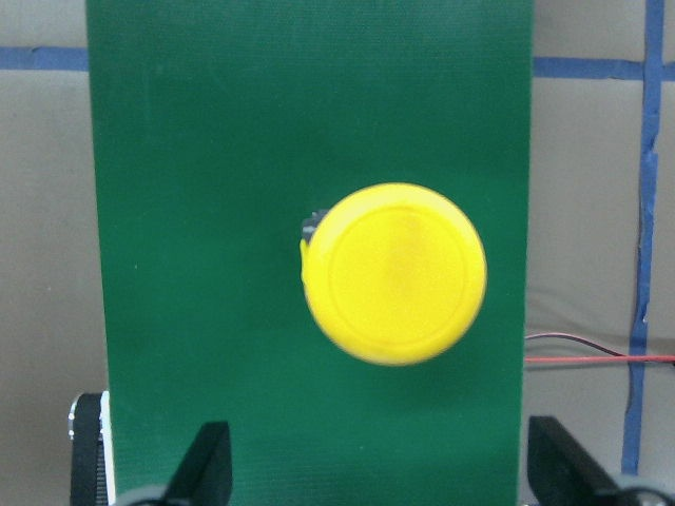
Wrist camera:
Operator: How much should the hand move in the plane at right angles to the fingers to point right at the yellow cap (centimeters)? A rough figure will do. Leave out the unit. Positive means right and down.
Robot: [+0, -5]
